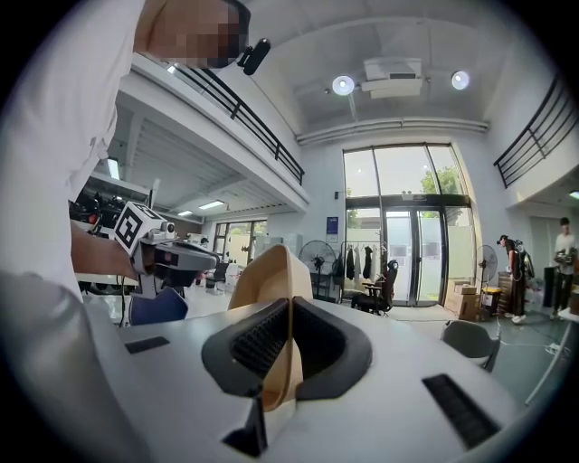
Q1. From this vantage point, how far off is pixel (386, 260), in meters? Return JSON.
A1. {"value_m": 2.69}

Q2. I want to know how far pixel (204, 222) is from the camera. (Unit: meters) Return JSON.
A2. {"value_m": 5.61}

Q3. Check: pixel (408, 178) nearer than 1 metre to camera? Return JSON.
A3. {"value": false}

Q4. From this vantage point, how far off is pixel (381, 297), in meters? Return JSON.
A4. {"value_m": 1.82}

Q5. what is the distance from camera to pixel (318, 156) minus the distance to pixel (352, 226)
(Unit: meters) Return JSON.
A5. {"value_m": 0.54}

